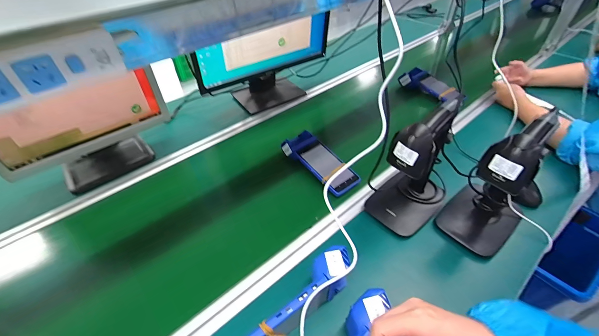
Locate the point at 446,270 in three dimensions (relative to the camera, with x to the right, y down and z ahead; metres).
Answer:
(0.273, 0.191, 0.534)

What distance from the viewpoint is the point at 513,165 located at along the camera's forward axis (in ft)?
1.414

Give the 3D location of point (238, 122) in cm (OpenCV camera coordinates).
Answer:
(-20.0, -15.0, 94.1)

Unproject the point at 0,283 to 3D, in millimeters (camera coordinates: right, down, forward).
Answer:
(-748, 289, 719)

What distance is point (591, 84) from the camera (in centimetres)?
96.4

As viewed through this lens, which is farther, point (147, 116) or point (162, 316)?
point (162, 316)

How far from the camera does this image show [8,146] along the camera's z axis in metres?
0.609

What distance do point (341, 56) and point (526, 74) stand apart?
644 millimetres

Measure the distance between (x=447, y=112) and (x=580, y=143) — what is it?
472 millimetres

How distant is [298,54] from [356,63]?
245mm

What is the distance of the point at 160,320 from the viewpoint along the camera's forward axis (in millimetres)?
1060

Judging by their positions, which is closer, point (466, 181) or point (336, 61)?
point (466, 181)

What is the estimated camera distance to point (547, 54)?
1.225m

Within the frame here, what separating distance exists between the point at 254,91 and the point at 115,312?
90.0cm

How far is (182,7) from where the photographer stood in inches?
14.90

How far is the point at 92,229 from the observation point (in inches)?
37.09

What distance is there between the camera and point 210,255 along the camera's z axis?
117.6cm

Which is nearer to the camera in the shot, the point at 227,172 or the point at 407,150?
the point at 407,150

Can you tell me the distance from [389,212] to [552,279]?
1.430ft

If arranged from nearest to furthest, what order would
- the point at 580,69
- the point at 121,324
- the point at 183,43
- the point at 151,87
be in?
the point at 183,43 < the point at 151,87 < the point at 580,69 < the point at 121,324

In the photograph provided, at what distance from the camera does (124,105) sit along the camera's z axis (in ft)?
2.361

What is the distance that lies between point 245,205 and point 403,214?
74.3cm

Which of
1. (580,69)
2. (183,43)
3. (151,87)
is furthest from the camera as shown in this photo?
(580,69)
